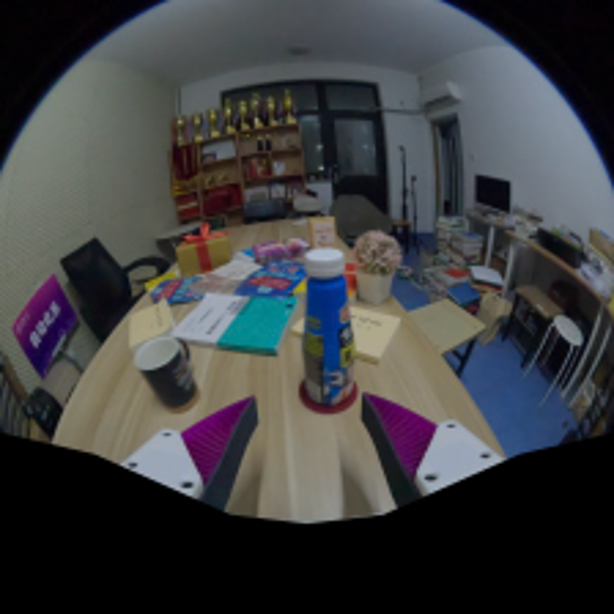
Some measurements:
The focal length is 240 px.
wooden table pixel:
302,467
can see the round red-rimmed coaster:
YES
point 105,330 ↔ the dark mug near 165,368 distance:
128.1 cm
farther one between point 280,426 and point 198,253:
point 198,253
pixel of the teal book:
259,324
